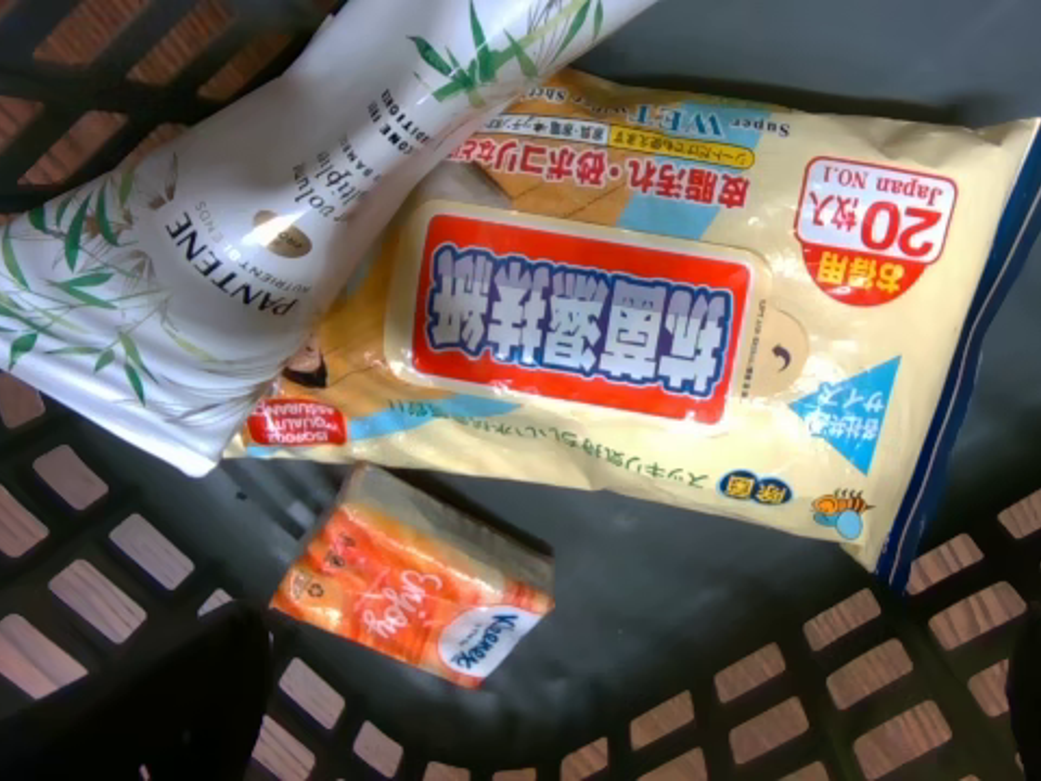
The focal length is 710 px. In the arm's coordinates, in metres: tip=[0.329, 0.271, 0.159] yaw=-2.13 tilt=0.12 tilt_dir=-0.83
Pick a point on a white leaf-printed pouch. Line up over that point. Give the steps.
White leaf-printed pouch: at (259, 198)
Going straight down, the gripper lands at: (613, 403)
Error right in the image: about -0.070 m
Error up in the image: about 0.054 m
Image right, in the arm's axes = (cos(yaw), sin(yaw)) = (cos(-2.13), sin(-2.13)) = (-0.531, -0.848)
Image up, in the arm's axes = (-sin(yaw), cos(yaw)) = (0.848, -0.531)
Move = error right * image right + error up * image up = -0.070 * (-0.531, -0.848) + 0.054 * (0.848, -0.531) = (0.083, 0.031) m
Goal = tip + move = (0.329, 0.271) + (0.083, 0.031) = (0.412, 0.302) m
Length of the move = sqrt(0.083^2 + 0.031^2) = 0.089 m
Lined up before the move (within 0.02 m)? 0.089 >= 0.02, so no
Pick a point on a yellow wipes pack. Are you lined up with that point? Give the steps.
Yellow wipes pack: at (690, 326)
Going straight down, the gripper lands at: (613, 403)
Error right in the image: about 0.019 m
Error up in the image: about 0.021 m
Image right, in the arm's axes = (cos(yaw), sin(yaw)) = (cos(-2.13), sin(-2.13)) = (-0.531, -0.848)
Image up, in the arm's axes = (-sin(yaw), cos(yaw)) = (0.848, -0.531)
Move = error right * image right + error up * image up = 0.019 * (-0.531, -0.848) + 0.021 * (0.848, -0.531) = (0.008, -0.027) m
Goal = tip + move = (0.329, 0.271) + (0.008, -0.027) = (0.337, 0.244) m
Length of the move = sqrt(0.008^2 + (-0.027)^2) = 0.028 m
Lined up (within 0.02 m)? 0.028 >= 0.02, so no
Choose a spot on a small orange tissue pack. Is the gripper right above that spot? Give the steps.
Small orange tissue pack: at (413, 591)
Going straight down, the gripper lands at: (613, 403)
Error right in the image: about -0.061 m
Error up in the image: about -0.064 m
Image right, in the arm's axes = (cos(yaw), sin(yaw)) = (cos(-2.13), sin(-2.13)) = (-0.531, -0.848)
Image up, in the arm's axes = (-sin(yaw), cos(yaw)) = (0.848, -0.531)
Move = error right * image right + error up * image up = -0.061 * (-0.531, -0.848) + (-0.064) * (0.848, -0.531) = (-0.022, 0.086) m
Goal = tip + move = (0.329, 0.271) + (-0.022, 0.086) = (0.307, 0.357) m
Length of the move = sqrt((-0.022)^2 + 0.086^2) = 0.089 m
Lined up (within 0.02 m)? 0.089 >= 0.02, so no
